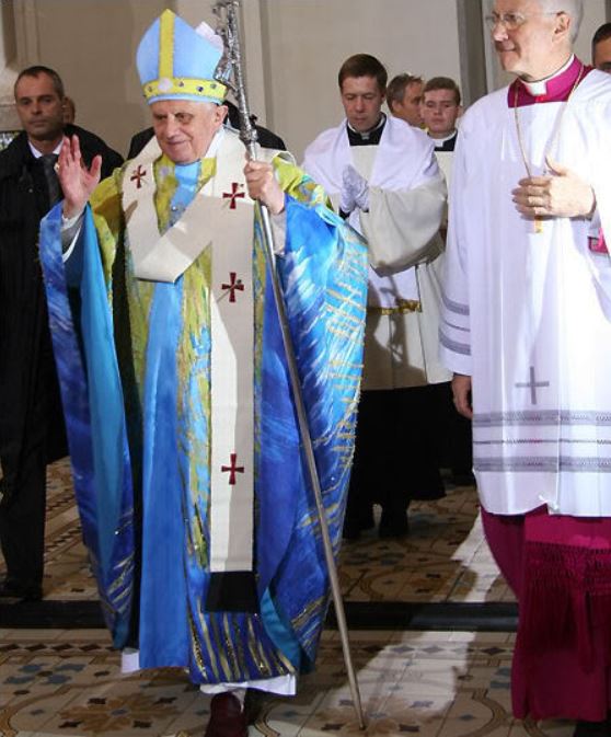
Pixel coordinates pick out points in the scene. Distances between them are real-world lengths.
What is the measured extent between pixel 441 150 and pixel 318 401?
374 cm

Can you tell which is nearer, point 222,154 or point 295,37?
point 222,154

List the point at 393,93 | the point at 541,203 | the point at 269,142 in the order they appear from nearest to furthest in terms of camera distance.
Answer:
the point at 541,203 → the point at 269,142 → the point at 393,93

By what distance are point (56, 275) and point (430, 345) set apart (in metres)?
2.62

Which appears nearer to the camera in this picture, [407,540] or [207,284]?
[207,284]

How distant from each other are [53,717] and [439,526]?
2.59 metres

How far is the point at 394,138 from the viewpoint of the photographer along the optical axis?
6.88m

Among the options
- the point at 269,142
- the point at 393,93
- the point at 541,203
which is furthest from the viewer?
the point at 393,93

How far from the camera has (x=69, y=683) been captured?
5.30m

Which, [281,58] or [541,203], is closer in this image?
[541,203]

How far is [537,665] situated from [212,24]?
6.28 metres

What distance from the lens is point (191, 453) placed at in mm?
4762

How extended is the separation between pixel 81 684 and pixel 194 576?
78cm

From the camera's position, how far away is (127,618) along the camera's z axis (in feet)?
15.9

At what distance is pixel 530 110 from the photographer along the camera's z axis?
4352 mm

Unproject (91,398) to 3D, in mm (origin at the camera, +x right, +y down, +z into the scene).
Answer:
(-616, 85, 4781)

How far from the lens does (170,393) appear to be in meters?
4.76

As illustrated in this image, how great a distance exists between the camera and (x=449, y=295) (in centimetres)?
461

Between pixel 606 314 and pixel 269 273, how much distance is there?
3.23 ft

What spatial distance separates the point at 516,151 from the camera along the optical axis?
14.3ft

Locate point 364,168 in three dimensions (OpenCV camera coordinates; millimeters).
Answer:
(242, -827, 6855)

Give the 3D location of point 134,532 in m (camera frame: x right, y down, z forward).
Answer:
(-0.50, 0.48, 4.83)

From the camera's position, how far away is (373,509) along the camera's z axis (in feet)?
25.3
